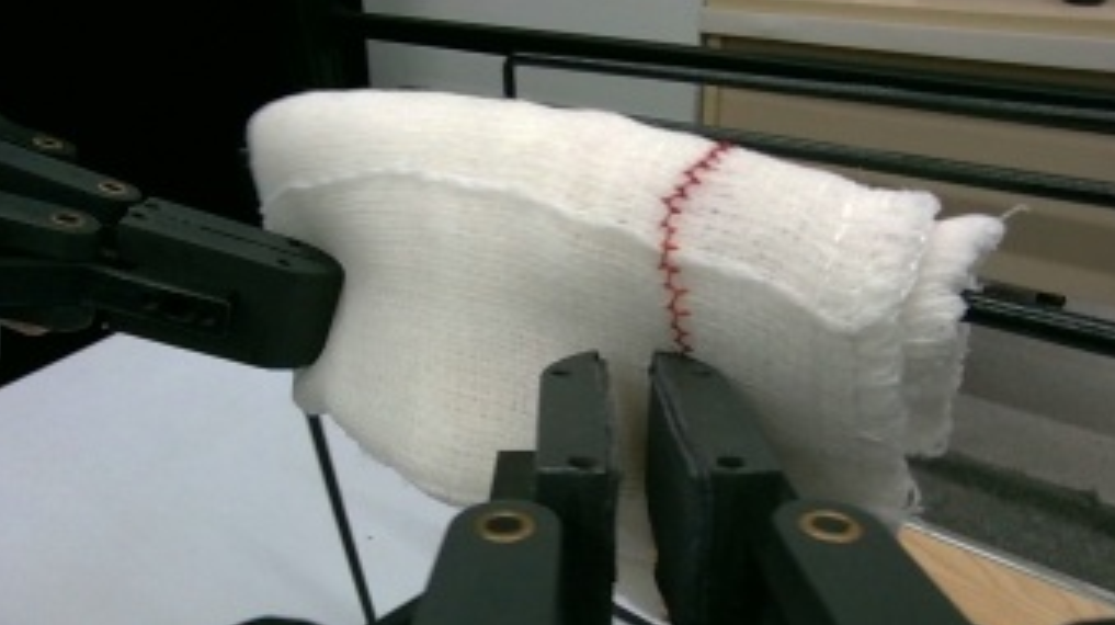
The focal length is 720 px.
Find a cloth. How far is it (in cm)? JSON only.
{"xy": [544, 235], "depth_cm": 12.4}
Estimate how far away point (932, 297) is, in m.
0.104
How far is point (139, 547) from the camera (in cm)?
40.9
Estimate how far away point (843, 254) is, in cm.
10.5
